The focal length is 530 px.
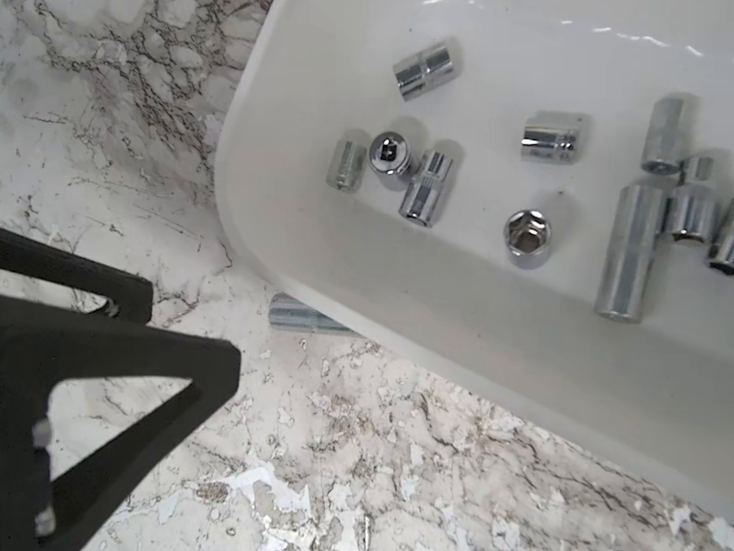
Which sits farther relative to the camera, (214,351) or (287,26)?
(287,26)

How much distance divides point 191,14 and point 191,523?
0.26 meters

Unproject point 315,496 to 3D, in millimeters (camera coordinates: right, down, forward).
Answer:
(-24, 95, 241)

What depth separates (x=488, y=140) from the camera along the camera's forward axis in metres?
0.24

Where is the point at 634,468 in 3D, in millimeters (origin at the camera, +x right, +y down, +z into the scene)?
(73, 50, 150)

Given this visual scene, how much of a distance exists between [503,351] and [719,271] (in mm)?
83

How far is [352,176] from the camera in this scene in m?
0.26

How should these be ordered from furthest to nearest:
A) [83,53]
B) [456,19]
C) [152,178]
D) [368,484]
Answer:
[83,53] > [152,178] > [456,19] > [368,484]

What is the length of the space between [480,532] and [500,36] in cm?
20.1

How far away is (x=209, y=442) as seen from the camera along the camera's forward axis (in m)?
0.26

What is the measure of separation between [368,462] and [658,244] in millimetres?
146

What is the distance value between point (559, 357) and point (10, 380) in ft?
0.62

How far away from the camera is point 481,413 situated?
0.740 feet

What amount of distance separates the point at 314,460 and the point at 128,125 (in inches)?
8.35

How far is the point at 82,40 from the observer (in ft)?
1.10

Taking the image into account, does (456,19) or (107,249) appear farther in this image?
(107,249)

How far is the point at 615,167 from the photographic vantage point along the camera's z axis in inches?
8.81

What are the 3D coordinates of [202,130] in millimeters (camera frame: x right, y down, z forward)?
(-92, -75, 293)

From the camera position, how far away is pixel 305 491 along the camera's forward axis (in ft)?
0.80

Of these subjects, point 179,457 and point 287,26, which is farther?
point 179,457

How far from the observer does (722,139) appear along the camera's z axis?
0.21m

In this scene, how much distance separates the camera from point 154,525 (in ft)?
0.86

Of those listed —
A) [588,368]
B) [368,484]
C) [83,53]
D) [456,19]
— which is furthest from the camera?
[83,53]
